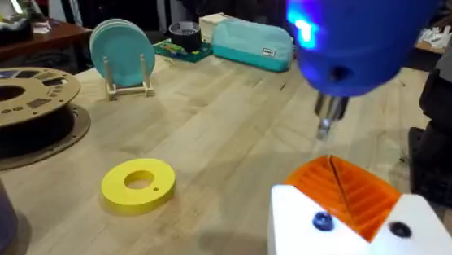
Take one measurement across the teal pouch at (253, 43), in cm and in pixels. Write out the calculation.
Actual size ≈ 10.1 cm
Edge pixels: (248, 63), (258, 24)
Apparent size = √((258 − 248)² + (63 − 24)²) = 40 px
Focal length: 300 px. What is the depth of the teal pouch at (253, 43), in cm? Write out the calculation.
Depth = focal length × actual size / apparent size = 300 × 10.1 / 40 = 75.8 cm
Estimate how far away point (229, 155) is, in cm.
46.6
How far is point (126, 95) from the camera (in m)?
0.597
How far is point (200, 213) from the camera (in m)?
0.365
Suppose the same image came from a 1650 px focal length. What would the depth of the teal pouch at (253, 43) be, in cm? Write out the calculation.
Depth = focal length × actual size / apparent size = 1650 × 10.1 / 40 = 416.6 cm
